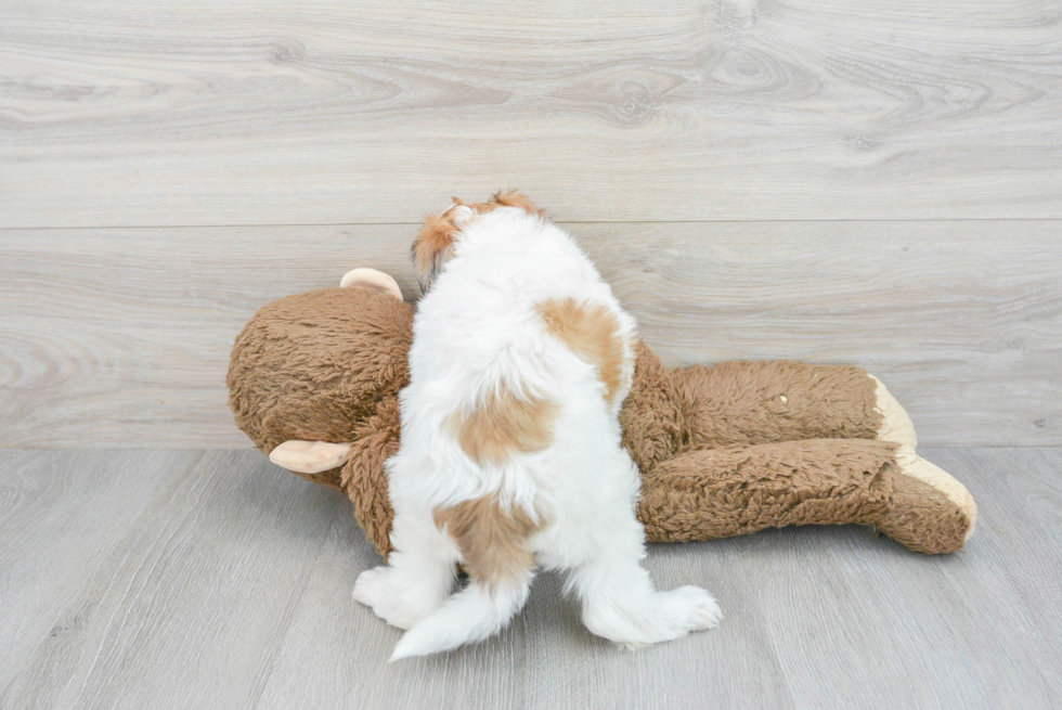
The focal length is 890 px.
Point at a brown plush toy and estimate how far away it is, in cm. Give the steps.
Pixel: (667, 426)
Edges: (233, 372), (970, 497)
Size in pixels = √((970 − 233)² + (497 − 372)²) = 748 px
Physical size ≈ 51.7 cm
Depth = focal length × physical size / size in pixels = 890 × 51.7 / 748 = 61.5 cm
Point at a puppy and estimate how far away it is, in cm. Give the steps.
Pixel: (516, 443)
Edges: (496, 196), (519, 609)
Size in pixels = √((519 − 496)² + (609 − 196)²) = 414 px
Physical size ≈ 24.1 cm
Depth = focal length × physical size / size in pixels = 890 × 24.1 / 414 = 51.8 cm
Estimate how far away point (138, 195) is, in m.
0.680
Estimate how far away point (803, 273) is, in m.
0.686
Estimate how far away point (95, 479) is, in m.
0.735
